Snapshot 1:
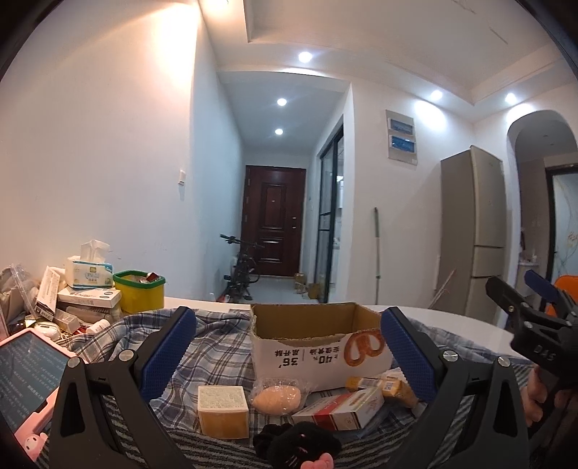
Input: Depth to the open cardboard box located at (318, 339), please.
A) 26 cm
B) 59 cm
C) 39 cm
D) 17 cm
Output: A) 26 cm
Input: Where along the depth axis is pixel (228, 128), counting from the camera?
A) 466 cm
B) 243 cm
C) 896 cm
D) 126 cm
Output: B) 243 cm
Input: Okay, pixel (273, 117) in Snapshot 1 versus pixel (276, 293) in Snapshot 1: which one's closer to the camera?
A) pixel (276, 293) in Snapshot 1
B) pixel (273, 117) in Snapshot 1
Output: B) pixel (273, 117) in Snapshot 1
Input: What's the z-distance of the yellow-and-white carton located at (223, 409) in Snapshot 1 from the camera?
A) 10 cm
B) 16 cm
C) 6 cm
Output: B) 16 cm
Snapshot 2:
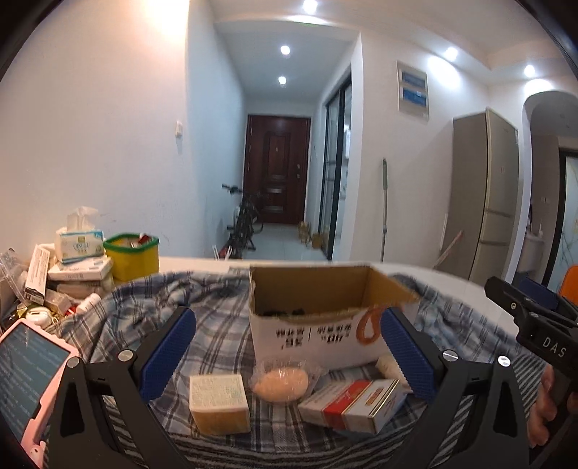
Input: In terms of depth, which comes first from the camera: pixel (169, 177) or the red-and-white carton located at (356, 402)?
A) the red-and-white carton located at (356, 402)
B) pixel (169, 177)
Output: A) the red-and-white carton located at (356, 402)
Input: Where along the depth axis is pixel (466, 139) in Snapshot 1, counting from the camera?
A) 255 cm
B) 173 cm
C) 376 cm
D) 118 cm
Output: B) 173 cm
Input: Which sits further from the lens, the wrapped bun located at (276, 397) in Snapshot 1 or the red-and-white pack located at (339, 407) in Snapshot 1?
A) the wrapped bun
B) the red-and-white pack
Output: A) the wrapped bun
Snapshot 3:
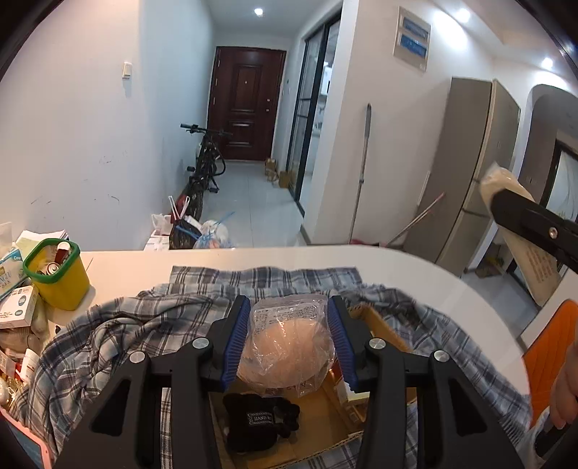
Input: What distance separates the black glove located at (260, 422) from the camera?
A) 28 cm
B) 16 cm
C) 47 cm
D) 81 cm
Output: B) 16 cm
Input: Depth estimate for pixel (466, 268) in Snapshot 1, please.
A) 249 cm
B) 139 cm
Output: B) 139 cm
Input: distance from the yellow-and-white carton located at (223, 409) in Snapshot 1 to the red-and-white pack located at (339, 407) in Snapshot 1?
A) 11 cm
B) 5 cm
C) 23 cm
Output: A) 11 cm
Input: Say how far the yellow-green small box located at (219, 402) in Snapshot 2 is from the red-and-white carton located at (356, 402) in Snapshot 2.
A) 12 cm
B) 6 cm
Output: A) 12 cm
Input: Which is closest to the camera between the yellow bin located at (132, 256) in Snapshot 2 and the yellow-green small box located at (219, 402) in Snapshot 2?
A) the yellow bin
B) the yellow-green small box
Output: B) the yellow-green small box
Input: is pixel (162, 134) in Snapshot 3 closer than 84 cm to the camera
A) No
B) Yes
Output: A) No
